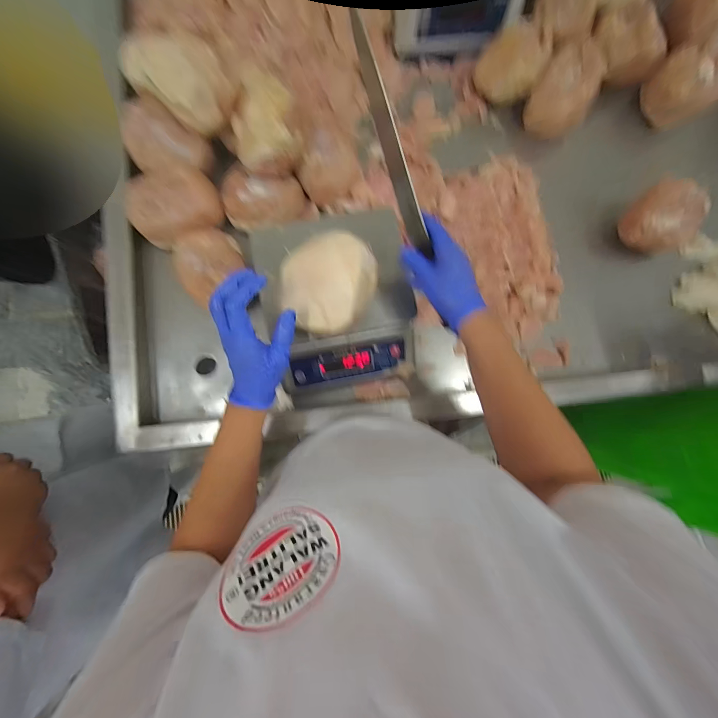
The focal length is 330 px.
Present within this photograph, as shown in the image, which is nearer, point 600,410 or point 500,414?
point 500,414

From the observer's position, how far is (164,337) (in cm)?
57.3

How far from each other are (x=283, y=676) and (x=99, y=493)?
0.629 metres

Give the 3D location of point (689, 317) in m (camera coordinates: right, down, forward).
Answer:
(0.661, -0.083, 0.656)

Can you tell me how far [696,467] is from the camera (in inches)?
30.83

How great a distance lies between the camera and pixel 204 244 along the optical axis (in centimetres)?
51.0

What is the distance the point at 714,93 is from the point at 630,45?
0.657 feet

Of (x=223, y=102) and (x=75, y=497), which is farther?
(x=75, y=497)

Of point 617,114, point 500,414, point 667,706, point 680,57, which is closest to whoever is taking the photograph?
point 667,706

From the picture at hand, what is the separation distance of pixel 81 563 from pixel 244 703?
58.7 centimetres

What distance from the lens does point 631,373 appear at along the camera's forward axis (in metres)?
0.567

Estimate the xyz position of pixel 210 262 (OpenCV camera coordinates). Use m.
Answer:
(-0.233, -0.152, 0.514)

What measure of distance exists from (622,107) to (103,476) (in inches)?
52.67

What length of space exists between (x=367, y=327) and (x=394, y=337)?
5.2 centimetres

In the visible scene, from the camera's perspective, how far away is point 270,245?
1.645 feet

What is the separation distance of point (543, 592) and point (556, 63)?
2.786 feet

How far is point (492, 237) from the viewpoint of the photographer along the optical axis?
1.857 ft

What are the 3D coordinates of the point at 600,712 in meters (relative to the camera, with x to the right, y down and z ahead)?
(0.098, 0.143, 0.133)

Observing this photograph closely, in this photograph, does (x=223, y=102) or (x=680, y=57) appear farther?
(x=680, y=57)

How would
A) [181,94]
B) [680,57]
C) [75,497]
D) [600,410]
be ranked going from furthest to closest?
[600,410] → [680,57] → [75,497] → [181,94]

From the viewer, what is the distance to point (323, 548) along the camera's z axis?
22.8 centimetres

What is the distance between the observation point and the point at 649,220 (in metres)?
0.602

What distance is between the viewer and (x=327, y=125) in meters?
0.558
